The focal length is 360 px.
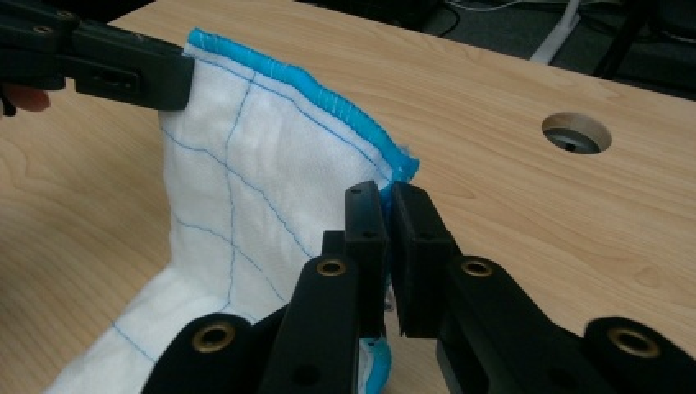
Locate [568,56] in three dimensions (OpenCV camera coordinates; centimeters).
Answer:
(87.8, -55.6, 140.5)

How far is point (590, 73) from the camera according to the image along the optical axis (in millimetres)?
1315

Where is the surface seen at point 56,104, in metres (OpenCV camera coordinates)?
(-0.291, -0.092, 0.354)

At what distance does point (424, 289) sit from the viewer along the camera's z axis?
7.5 centimetres

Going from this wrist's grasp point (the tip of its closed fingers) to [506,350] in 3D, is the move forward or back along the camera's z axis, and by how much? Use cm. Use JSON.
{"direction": "back", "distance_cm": 6.2}

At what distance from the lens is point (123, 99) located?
13.8 cm

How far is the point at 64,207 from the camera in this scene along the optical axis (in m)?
0.266

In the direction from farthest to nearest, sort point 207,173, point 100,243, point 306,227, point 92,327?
1. point 100,243
2. point 92,327
3. point 207,173
4. point 306,227

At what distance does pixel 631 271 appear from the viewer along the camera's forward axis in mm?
205

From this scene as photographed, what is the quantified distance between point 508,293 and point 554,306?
16.3 centimetres

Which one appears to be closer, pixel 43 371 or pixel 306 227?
pixel 306 227

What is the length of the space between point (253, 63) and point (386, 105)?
19.8 cm

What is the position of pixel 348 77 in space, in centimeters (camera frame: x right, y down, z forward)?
(0.1, -11.6, 34.8)

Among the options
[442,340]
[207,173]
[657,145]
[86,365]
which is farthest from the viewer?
[657,145]

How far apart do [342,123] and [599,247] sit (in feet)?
0.656

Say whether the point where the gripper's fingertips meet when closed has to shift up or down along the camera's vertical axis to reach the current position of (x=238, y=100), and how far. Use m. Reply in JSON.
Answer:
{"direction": "up", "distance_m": 0.042}

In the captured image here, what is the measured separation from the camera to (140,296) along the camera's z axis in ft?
0.664

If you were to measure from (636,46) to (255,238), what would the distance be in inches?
69.88

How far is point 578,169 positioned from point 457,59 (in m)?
0.164

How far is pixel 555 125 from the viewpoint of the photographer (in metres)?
0.299

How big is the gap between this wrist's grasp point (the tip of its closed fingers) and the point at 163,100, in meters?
0.093

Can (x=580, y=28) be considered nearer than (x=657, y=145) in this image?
No

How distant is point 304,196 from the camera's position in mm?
103

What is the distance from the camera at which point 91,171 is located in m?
0.289

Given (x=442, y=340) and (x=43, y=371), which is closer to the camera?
(x=442, y=340)

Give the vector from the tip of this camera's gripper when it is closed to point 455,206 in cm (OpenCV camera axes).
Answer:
(6.5, 0.0, 13.0)

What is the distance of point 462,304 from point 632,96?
344 millimetres
